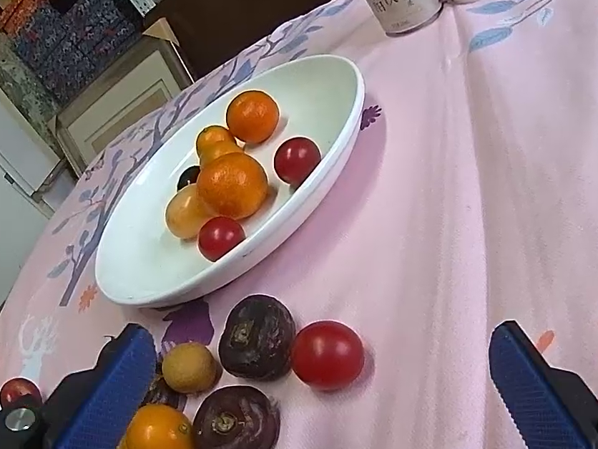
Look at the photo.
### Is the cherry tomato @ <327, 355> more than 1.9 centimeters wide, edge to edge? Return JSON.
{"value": true}

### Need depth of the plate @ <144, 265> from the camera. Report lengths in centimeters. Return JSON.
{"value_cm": 32.3}

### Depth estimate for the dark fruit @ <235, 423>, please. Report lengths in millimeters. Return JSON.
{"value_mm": 169}

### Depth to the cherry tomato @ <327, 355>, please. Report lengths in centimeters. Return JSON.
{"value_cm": 16.6}

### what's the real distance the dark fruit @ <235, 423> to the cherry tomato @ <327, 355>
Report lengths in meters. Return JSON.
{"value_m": 0.052}

